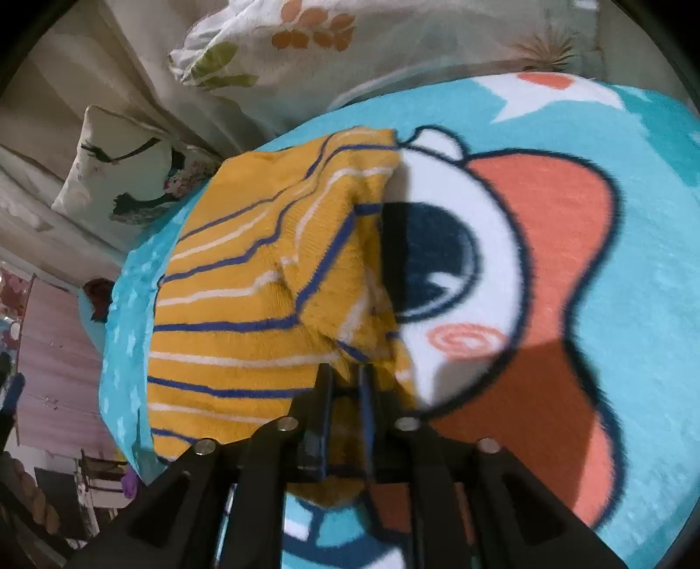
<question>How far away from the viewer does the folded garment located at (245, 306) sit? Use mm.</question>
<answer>approx. 150 mm</answer>
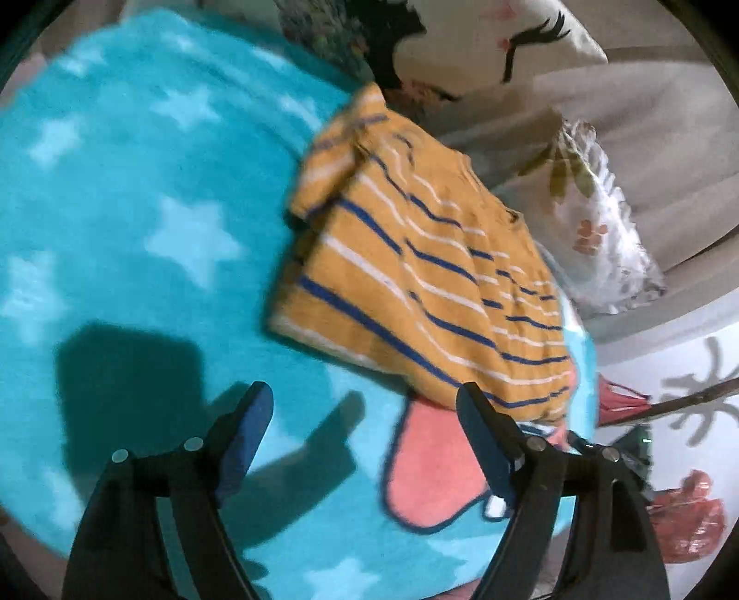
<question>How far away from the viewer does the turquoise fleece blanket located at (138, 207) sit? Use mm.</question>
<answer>approx. 110 mm</answer>
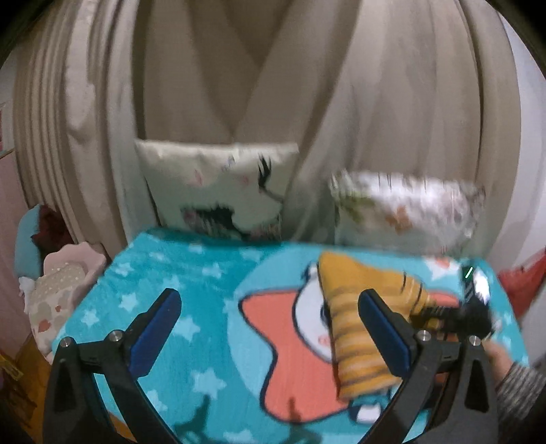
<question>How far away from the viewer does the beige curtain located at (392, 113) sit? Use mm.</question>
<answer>approx. 369 mm</answer>
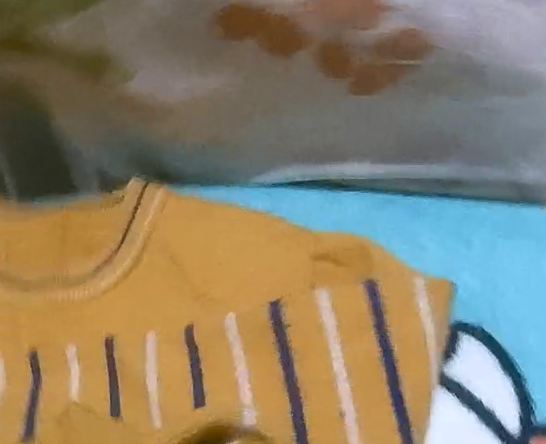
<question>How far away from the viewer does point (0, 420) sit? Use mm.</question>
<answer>approx. 173 mm</answer>
